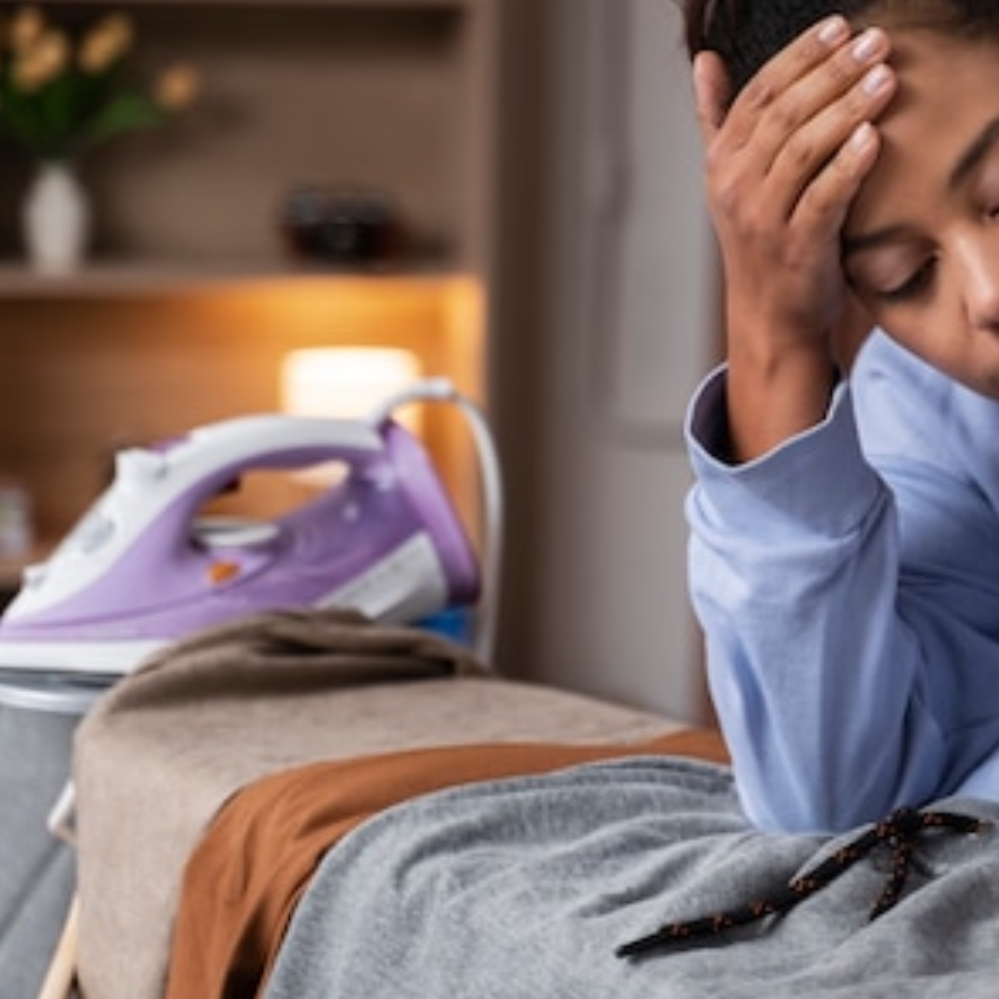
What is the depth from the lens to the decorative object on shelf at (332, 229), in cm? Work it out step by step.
Edge pixels: (277, 224), (403, 224)
Actual size across the view: about 17.7 cm
Apparent size = 403 - 277 = 126 px
Focal length: about 3080 px
Distance = focal length * actual size / apparent size = 3080 * 17.7 / 126 = 432.7 cm
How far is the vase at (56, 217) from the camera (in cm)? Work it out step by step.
Edge pixels: (56, 159), (56, 275)
Actual size across the view: about 16.0 cm
Apparent size = 275 - 159 = 116 px
Distance = focal length * actual size / apparent size = 3080 * 16.0 / 116 = 424.8 cm
